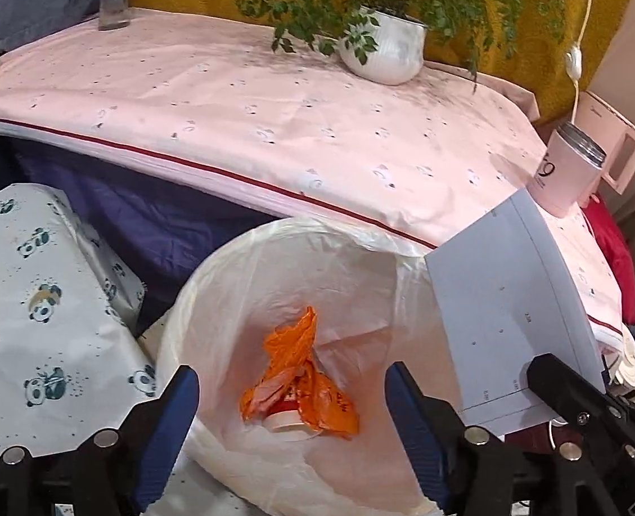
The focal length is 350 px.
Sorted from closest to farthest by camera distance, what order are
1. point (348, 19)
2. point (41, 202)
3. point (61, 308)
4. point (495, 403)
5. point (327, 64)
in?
point (495, 403) → point (61, 308) → point (41, 202) → point (348, 19) → point (327, 64)

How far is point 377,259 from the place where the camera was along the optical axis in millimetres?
316

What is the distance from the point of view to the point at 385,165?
355 millimetres

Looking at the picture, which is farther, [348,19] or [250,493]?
[348,19]

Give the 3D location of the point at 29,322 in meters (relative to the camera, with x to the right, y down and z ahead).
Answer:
(-0.214, 0.046, 0.189)

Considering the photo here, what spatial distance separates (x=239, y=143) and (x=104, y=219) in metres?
0.469

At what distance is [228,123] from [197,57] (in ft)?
0.985

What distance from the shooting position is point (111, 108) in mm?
316

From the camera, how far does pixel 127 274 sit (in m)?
0.522

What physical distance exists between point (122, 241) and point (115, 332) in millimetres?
511

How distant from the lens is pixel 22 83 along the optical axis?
1.295 feet

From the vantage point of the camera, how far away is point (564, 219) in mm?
420

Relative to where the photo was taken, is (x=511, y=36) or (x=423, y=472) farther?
(x=511, y=36)

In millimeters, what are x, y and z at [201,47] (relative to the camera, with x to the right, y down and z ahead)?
(-217, -415, 559)

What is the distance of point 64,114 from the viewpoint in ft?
1.014

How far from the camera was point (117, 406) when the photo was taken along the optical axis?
0.172 metres

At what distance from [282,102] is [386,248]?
0.844ft
